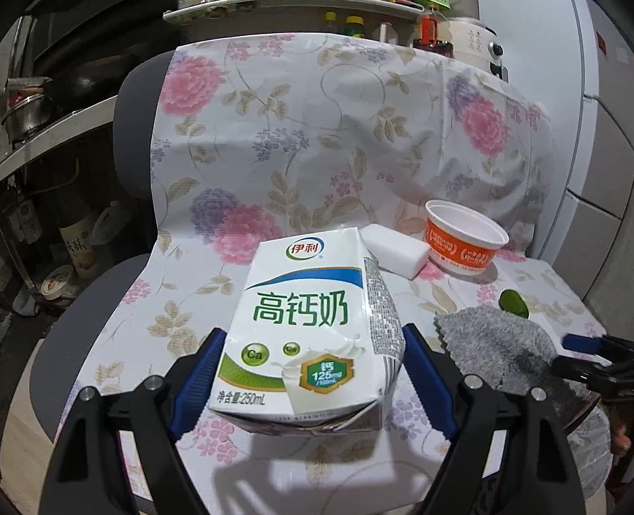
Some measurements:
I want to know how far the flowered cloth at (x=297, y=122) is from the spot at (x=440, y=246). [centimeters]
I get 26.7 centimetres.
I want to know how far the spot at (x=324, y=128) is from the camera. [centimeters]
Around 32.5 centimetres.
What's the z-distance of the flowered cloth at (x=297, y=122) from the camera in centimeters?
It's 31.9 centimetres away.
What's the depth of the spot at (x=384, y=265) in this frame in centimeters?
Depth: 33.9 centimetres.
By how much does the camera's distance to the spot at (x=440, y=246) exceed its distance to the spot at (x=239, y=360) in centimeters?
Close to 24.8 centimetres.
